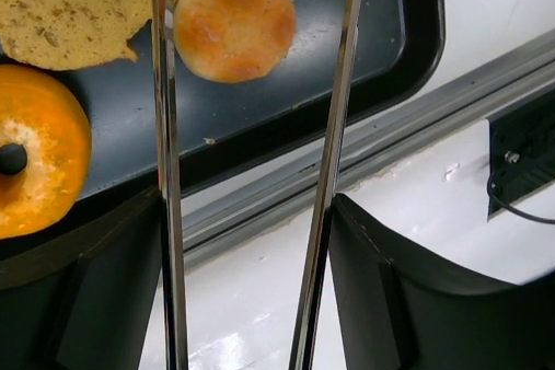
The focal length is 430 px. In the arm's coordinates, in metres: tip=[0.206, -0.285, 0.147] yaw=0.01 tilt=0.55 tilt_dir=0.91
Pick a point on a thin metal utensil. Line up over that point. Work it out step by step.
Thin metal utensil: pixel (178, 347)
Going straight down, the gripper lands at: (175, 83)
Error right in the image ~ -0.030 m
Error up in the image ~ -0.031 m
Image right, in the arm's axes = (cos(yaw), sin(yaw)) = (cos(0.01), sin(0.01)) = (1.000, 0.010)
Image up, in the arm's axes = (-sin(yaw), cos(yaw)) = (-0.010, 1.000)
Move = error right * image right + error up * image up = -0.030 * (1.000, 0.010) + (-0.031) * (-0.010, 1.000) = (-0.030, -0.031) m
New position = tip + move = (0.206, -0.285) + (-0.030, -0.031) = (0.176, -0.316) m
Distance to move = sqrt((-0.030)**2 + (-0.031)**2) = 0.043 m
Already lined up (within 0.02 m)? 0.043 >= 0.02, so no
